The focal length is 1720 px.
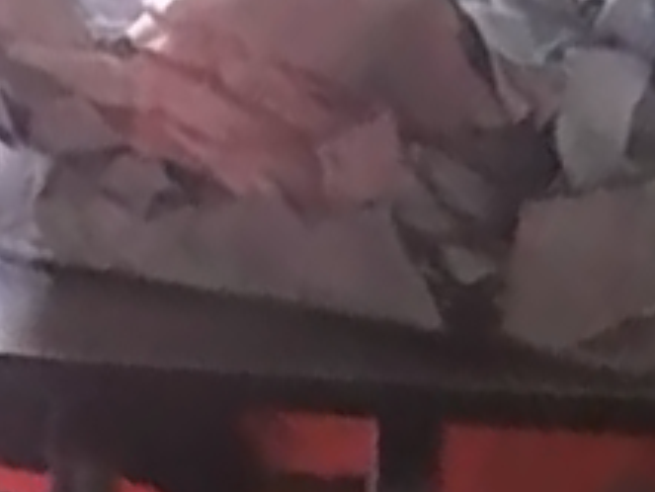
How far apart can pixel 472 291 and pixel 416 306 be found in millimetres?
21

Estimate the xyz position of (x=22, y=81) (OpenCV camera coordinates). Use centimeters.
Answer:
(-10.7, -5.8, 60.2)

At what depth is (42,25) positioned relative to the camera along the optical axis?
1.955 feet

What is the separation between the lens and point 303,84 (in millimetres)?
584

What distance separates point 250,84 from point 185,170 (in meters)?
0.04

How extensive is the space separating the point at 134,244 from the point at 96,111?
57 millimetres

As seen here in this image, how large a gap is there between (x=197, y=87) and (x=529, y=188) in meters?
0.12

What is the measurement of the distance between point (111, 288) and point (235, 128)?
0.08 m

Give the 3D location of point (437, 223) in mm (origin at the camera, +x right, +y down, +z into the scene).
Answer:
(38, -8, 597)

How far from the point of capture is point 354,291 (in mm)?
606

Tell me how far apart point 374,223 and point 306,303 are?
38 mm

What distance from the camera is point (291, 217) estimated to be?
1.983 ft

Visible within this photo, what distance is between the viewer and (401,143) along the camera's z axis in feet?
1.92

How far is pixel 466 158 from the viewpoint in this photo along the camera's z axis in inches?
23.13

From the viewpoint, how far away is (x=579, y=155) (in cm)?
57.4

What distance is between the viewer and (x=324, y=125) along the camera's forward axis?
1.929 ft

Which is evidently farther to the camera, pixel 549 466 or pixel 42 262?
pixel 549 466

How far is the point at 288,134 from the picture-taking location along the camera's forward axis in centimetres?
59.1

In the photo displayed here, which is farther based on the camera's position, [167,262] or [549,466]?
[549,466]

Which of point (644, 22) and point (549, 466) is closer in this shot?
point (644, 22)

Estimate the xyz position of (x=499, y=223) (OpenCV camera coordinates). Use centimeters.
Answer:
(5.9, -0.8, 59.3)
